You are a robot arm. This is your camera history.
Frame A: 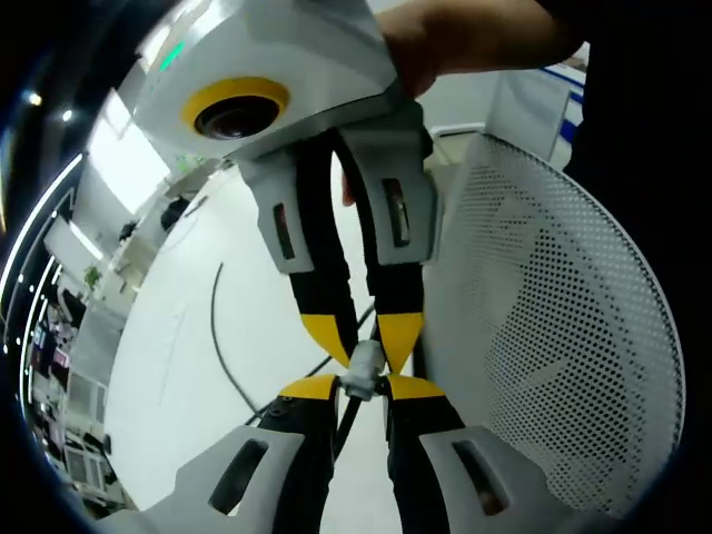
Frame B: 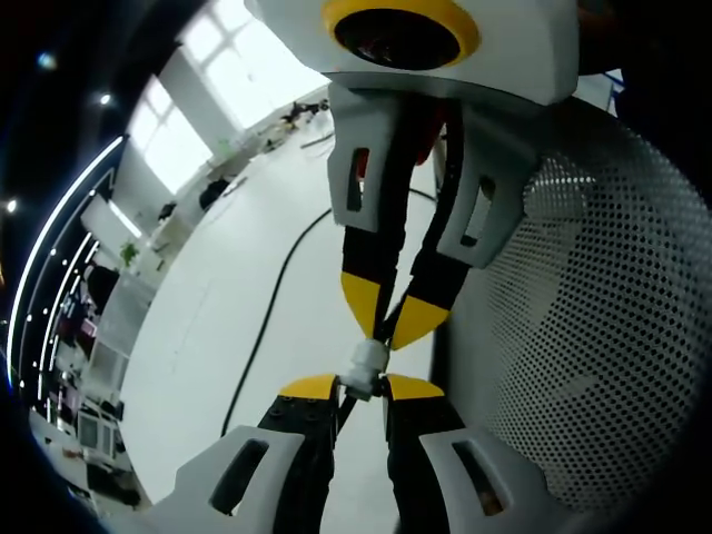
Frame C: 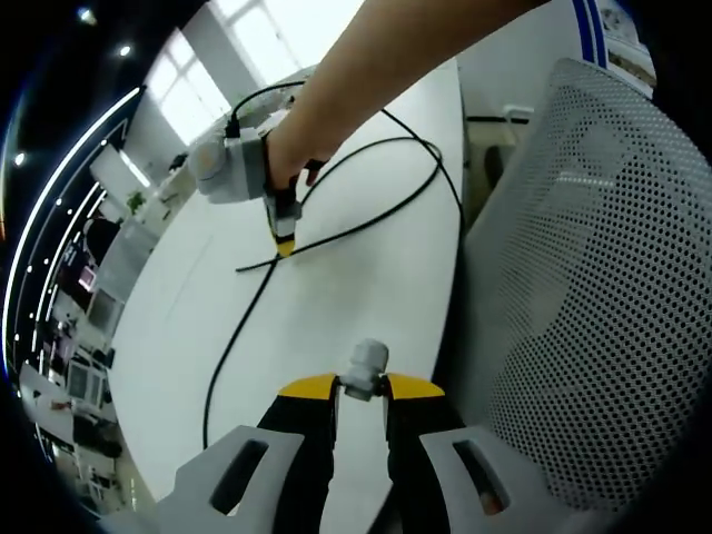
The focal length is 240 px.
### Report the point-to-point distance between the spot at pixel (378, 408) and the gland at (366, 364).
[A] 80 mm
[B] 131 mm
B

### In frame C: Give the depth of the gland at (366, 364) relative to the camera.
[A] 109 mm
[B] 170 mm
A

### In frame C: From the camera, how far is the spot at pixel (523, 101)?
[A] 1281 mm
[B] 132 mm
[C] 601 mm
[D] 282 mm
A

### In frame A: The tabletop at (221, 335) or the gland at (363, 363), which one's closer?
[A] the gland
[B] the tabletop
A

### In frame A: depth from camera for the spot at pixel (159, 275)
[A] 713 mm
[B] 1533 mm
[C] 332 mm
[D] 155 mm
A

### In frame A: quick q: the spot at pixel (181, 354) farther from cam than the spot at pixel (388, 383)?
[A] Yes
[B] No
A

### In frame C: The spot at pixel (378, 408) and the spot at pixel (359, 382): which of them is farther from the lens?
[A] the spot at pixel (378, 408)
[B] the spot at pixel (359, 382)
A

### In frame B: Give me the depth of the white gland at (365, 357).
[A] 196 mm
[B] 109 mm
B

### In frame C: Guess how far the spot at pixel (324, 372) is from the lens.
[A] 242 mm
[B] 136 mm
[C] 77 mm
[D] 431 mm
A

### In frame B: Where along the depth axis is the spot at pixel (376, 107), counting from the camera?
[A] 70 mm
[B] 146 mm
A

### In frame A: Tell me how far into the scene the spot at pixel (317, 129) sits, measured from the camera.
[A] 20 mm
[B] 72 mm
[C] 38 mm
B

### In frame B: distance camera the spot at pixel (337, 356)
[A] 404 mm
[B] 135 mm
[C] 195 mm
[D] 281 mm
D

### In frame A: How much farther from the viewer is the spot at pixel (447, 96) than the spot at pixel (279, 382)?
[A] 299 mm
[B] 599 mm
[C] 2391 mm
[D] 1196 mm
D

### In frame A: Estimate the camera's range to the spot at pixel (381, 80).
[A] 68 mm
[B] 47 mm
B

